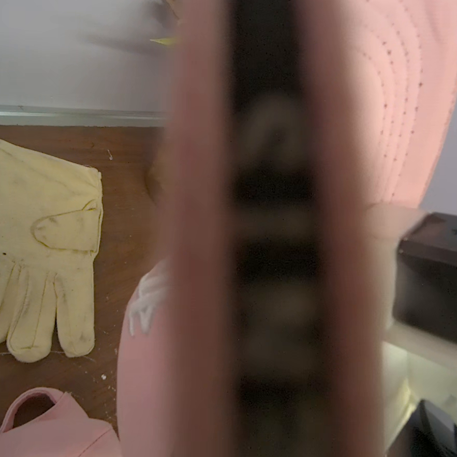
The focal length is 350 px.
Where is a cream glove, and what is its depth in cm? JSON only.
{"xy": [19, 280], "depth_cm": 34.2}
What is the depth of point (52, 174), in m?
0.44
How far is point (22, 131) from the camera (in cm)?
46.5
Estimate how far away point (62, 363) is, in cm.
33.4
